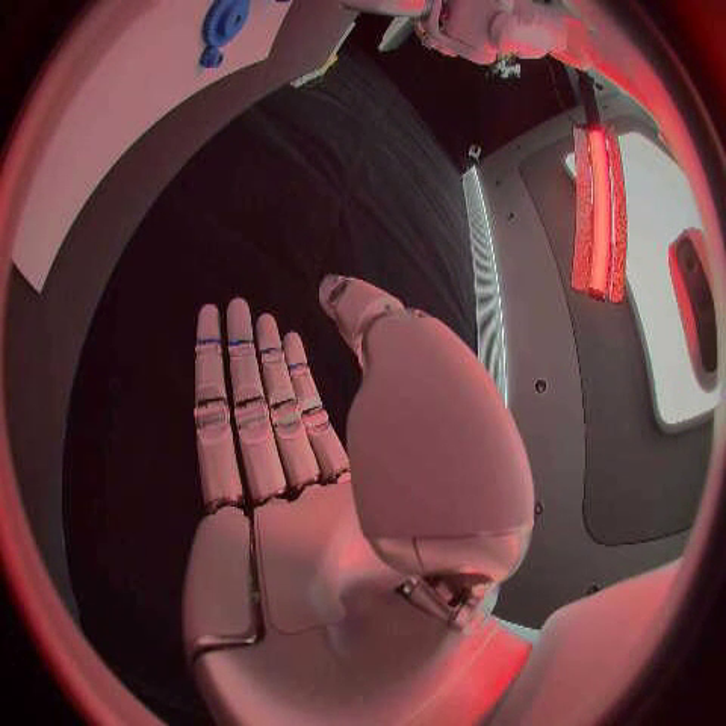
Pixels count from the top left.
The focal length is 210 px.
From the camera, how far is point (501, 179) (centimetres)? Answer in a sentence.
As far as I can tell, point (501, 179) is 145 centimeters from the camera.
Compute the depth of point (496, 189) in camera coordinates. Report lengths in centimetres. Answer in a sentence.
From where the picture was taken, point (496, 189) is about 148 centimeters away.
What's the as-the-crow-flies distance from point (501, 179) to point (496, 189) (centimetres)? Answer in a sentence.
A string stretched from point (501, 179) to point (496, 189) would measure 13 centimeters.
